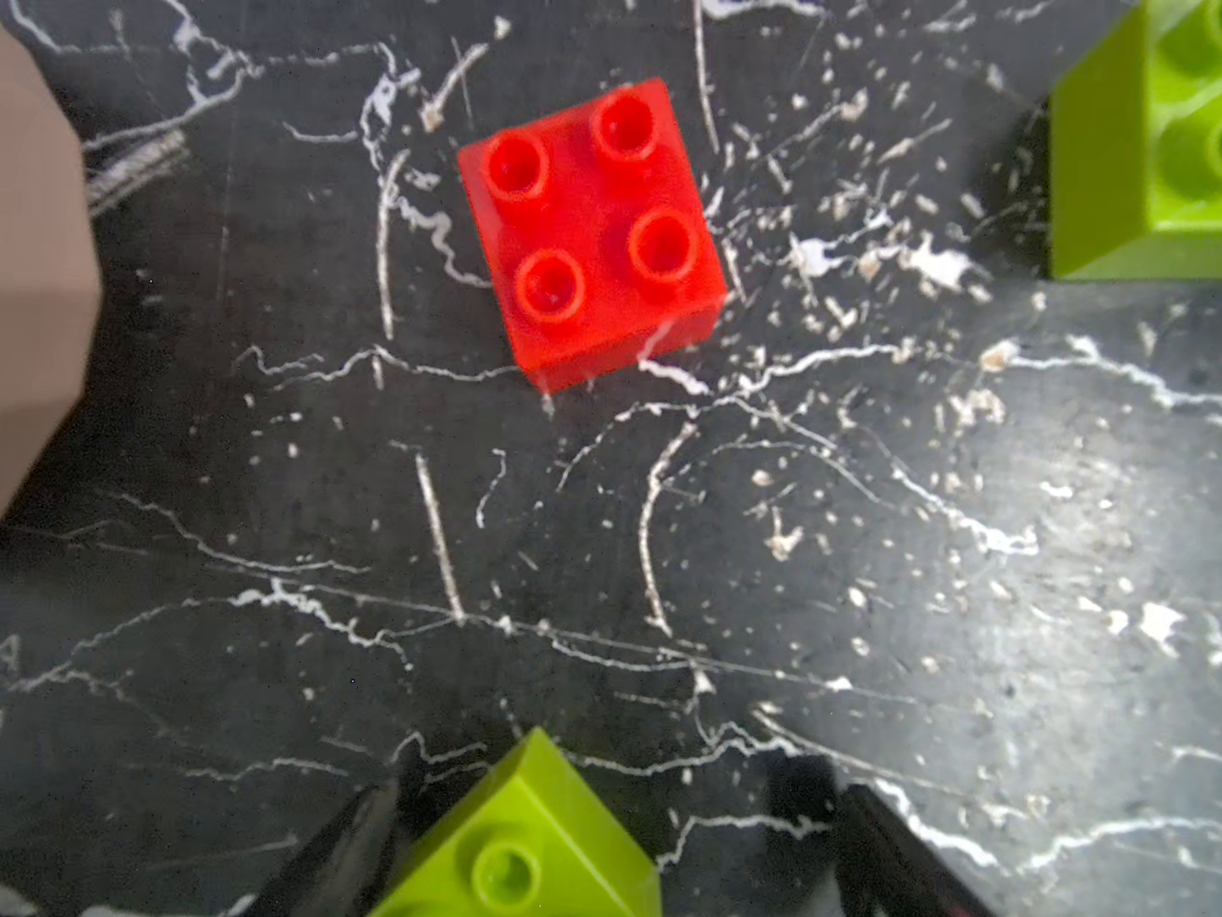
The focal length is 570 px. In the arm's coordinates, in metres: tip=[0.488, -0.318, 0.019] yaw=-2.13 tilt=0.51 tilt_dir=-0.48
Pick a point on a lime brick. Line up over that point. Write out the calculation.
Lime brick: pixel (519, 887)
Where the gripper would land: (617, 818)
Gap right in the image ≈ -0.013 m
Gap up in the image ≈ -0.001 m
Image right, in the arm's axes = (cos(yaw), sin(yaw)) = (cos(-2.13), sin(-2.13)) = (-0.531, -0.848)
Image up, in the arm's axes = (-sin(yaw), cos(yaw)) = (0.848, -0.531)
Move = gap right × image right + gap up × image up = -0.013 × (-0.531, -0.848) + (-0.001) × (0.848, -0.531) = (0.006, 0.012) m
Target = tip + move = (0.488, -0.318) + (0.006, 0.012) = (0.494, -0.306) m
Length of the move = √(0.006² + 0.012²) = 0.013 m
Lined up already (within 0.02 m)? 0.013 < 0.02, so yes
